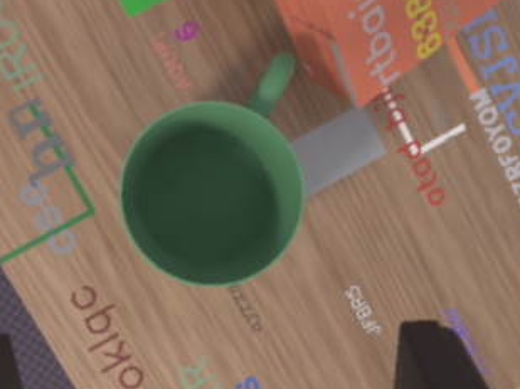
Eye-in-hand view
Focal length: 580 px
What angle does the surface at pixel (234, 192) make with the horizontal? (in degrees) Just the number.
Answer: 0
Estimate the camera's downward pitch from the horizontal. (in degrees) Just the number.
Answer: 81
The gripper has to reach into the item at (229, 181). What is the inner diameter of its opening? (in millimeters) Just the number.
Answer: 72
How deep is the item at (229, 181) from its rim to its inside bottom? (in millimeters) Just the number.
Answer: 65
